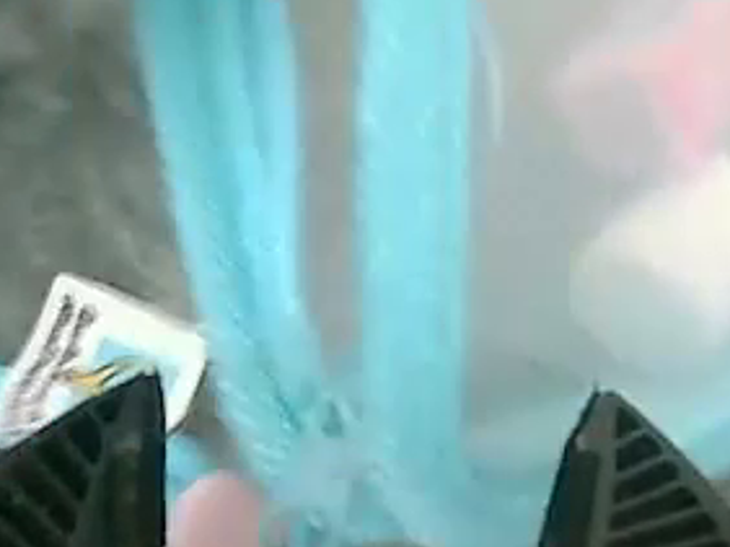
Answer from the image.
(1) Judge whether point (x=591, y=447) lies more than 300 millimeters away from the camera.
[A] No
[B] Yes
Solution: A
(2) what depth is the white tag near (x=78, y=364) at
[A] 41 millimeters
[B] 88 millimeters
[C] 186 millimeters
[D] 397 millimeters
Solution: C
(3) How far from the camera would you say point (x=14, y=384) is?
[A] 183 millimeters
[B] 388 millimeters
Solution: A
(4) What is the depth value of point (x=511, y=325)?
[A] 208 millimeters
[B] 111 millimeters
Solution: A
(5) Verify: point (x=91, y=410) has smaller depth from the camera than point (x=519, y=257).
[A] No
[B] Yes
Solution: B
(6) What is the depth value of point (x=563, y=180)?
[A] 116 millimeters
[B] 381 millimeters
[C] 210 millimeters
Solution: C
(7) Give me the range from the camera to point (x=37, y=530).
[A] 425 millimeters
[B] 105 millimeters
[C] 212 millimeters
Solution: B
